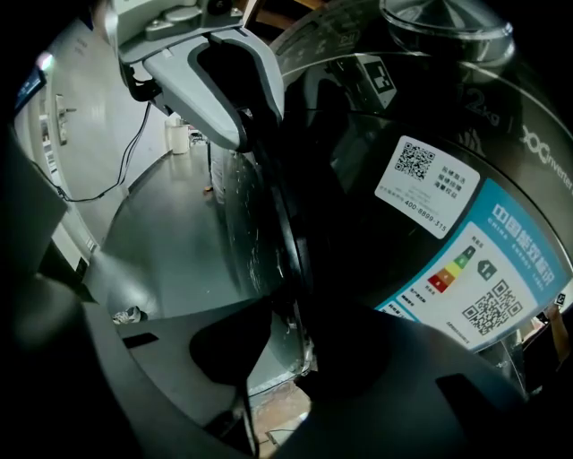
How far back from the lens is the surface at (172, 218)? The surface at (172, 218) sits about 89.8 cm away.
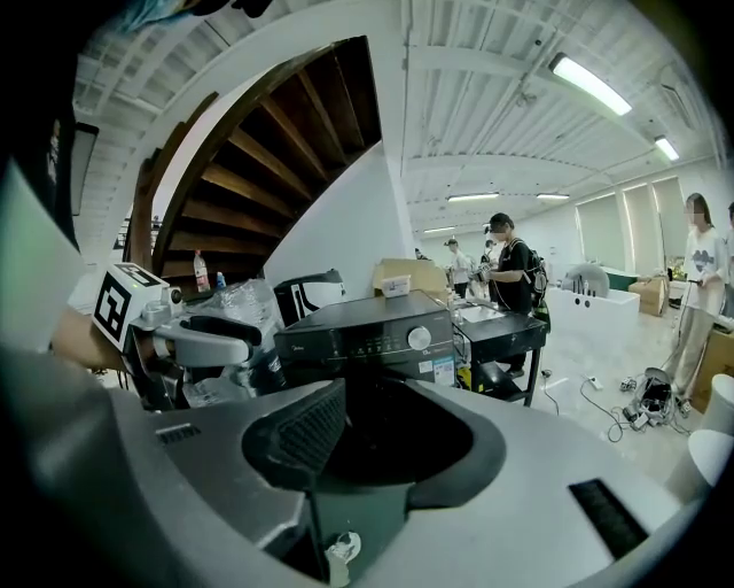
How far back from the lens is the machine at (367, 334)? The machine at (367, 334) sits about 49.0 cm away.
